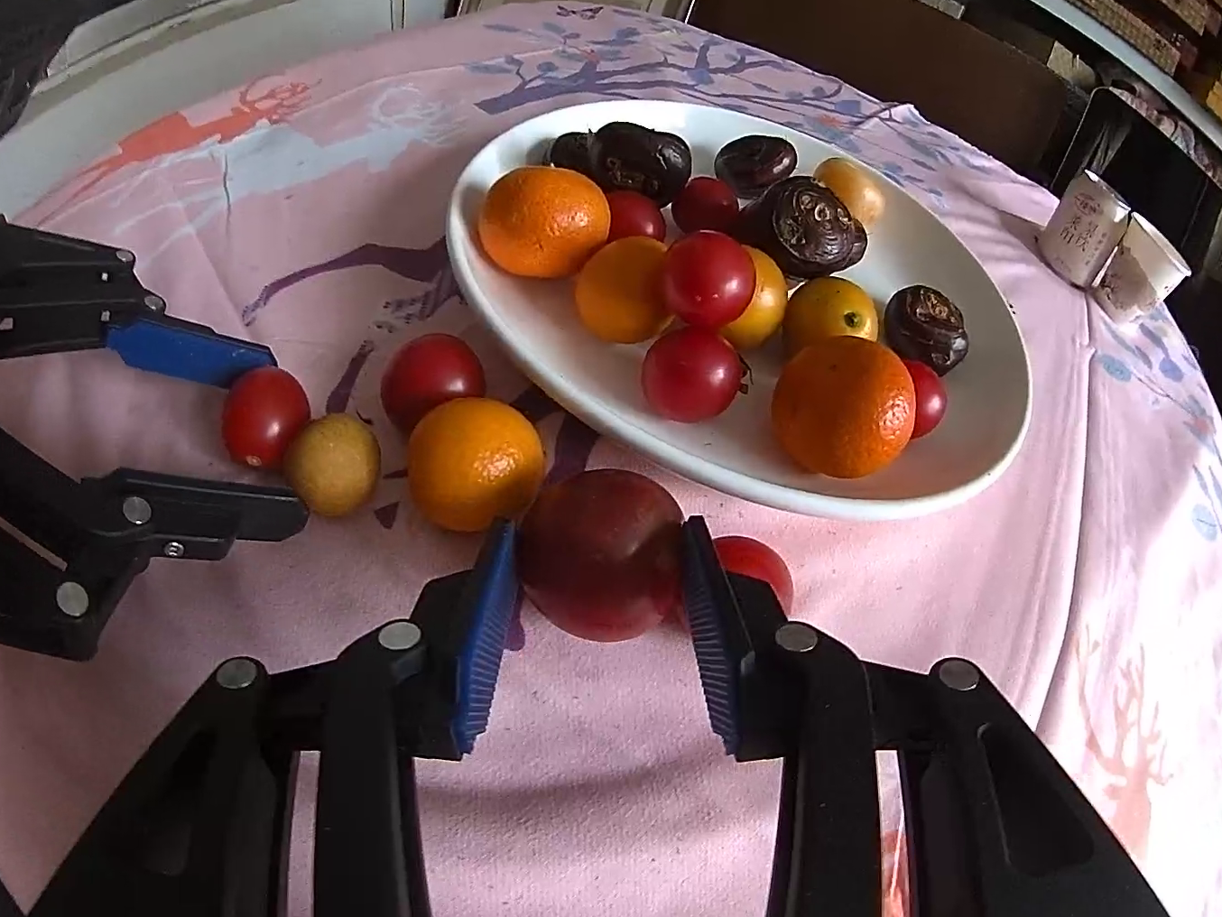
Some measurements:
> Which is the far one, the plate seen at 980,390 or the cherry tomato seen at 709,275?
the plate
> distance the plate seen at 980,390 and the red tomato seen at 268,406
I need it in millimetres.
260 millimetres
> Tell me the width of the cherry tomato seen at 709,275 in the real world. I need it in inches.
1.1 inches
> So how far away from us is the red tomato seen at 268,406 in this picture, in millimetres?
139 millimetres
